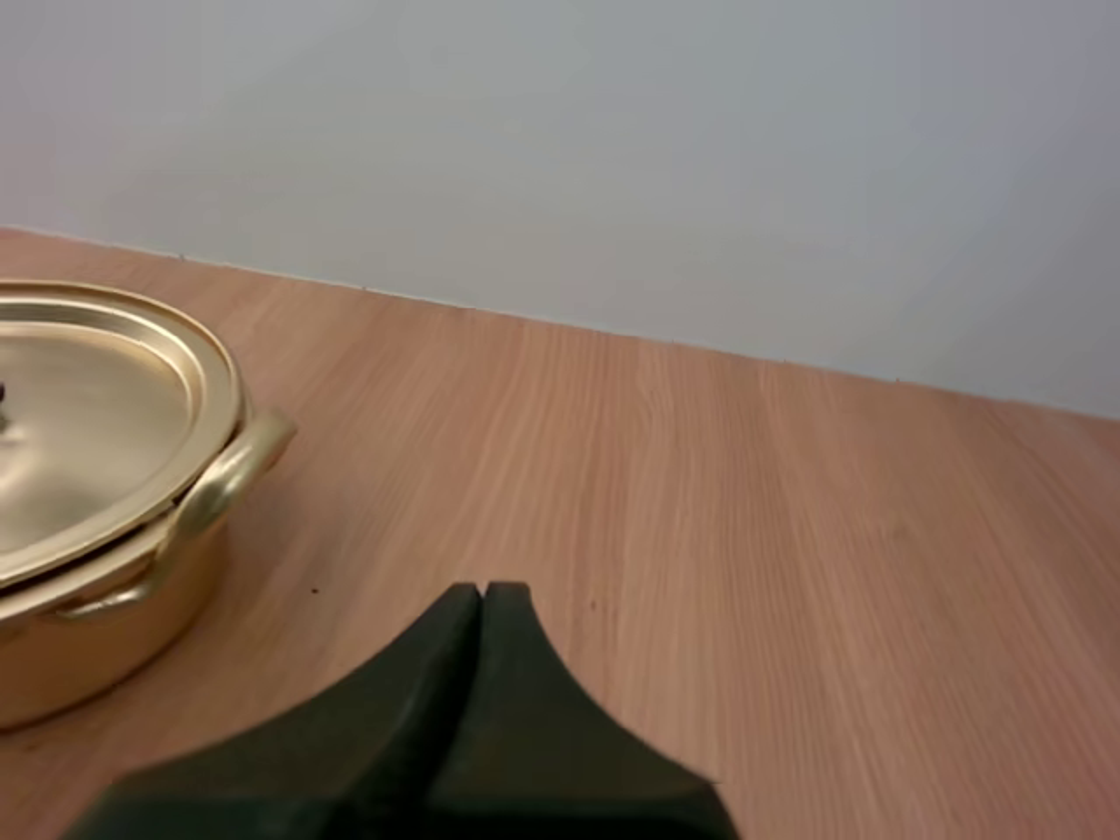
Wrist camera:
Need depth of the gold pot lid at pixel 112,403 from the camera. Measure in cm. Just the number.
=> 23
